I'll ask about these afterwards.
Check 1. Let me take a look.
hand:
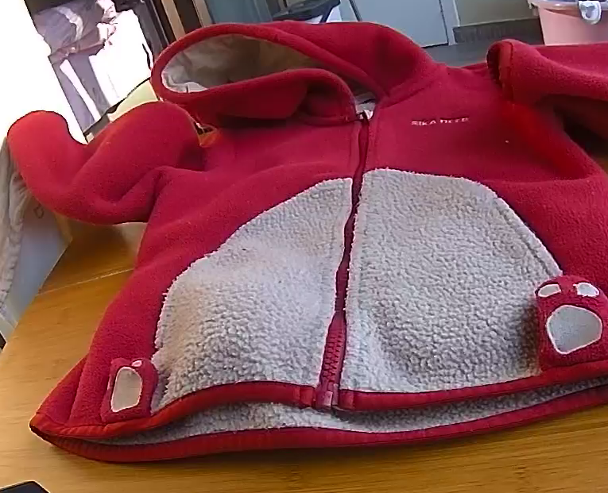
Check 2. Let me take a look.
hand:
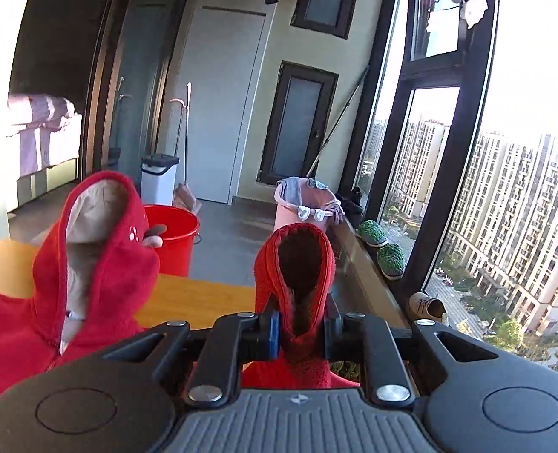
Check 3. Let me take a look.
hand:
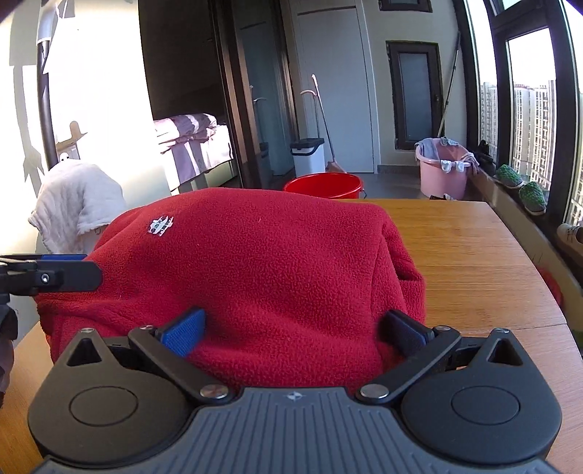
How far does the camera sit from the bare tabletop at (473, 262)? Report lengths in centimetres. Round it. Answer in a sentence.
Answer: Looking through the camera, the bare tabletop at (473, 262) is about 25cm away.
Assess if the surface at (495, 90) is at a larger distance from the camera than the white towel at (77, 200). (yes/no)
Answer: yes
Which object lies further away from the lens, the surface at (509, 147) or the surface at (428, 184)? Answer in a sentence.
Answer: From the camera's viewpoint, the farther of the surface at (509, 147) and the surface at (428, 184) is the surface at (428, 184).
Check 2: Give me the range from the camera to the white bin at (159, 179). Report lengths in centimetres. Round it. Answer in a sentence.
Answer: The estimated depth of the white bin at (159, 179) from the camera is 191cm.
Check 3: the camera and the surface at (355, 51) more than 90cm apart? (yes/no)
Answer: yes
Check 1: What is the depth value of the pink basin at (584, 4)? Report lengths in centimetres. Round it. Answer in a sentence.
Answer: The pink basin at (584, 4) lies at roughly 171cm from the camera.
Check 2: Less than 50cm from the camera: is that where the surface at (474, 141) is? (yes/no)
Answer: no
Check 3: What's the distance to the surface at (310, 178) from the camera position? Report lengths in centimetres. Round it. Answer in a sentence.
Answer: Looking through the camera, the surface at (310, 178) is about 130cm away.
